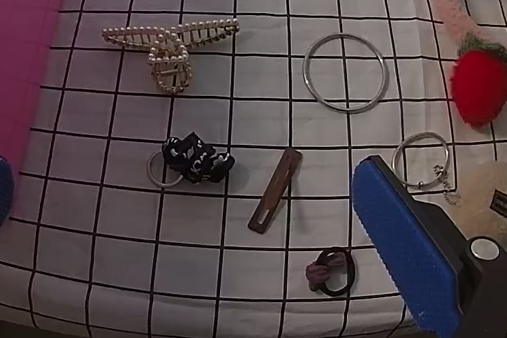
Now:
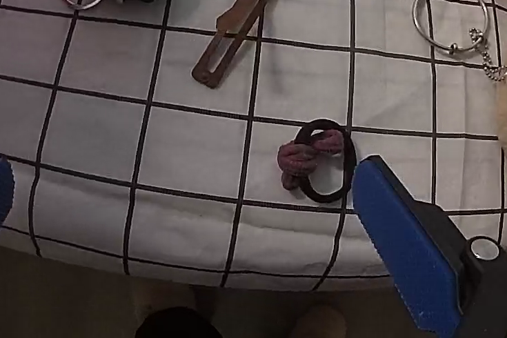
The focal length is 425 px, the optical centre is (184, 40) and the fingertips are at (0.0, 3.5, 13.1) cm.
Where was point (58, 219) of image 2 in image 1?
[167, 323]
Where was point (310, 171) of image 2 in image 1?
[326, 279]
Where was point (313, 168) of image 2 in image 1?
[328, 277]
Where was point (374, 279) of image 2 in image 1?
[373, 334]
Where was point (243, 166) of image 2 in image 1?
[284, 280]
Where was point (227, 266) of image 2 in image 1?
out of view
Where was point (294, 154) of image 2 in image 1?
[316, 271]
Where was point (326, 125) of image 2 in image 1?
[335, 250]
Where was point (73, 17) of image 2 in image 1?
[161, 192]
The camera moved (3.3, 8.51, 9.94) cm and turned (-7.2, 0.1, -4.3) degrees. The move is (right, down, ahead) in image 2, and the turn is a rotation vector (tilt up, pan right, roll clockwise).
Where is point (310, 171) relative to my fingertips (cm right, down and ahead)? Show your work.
Same point in image 1: (326, 279)
Lens distortion: too large to triangulate
Estimated depth ≈ 16.9 cm
Right of the camera ≈ 5.3 cm
Down from the camera ≈ 5.6 cm
Offset = (right, down, depth) - fingertips = (5.3, 5.6, 16.9) - (0.0, 3.5, 13.1) = (5.3, 2.1, 3.8) cm
Is that point where the fingertips would close? no
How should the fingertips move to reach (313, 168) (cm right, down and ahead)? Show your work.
Same point in image 1: (328, 277)
Lens distortion: too large to triangulate
Estimated depth ≈ 16.9 cm
Right of the camera ≈ 5.5 cm
Down from the camera ≈ 5.5 cm
Offset = (right, down, depth) - fingertips = (5.5, 5.5, 16.9) - (0.0, 3.5, 13.1) = (5.5, 2.0, 3.8) cm
Is that point where the fingertips would close? no
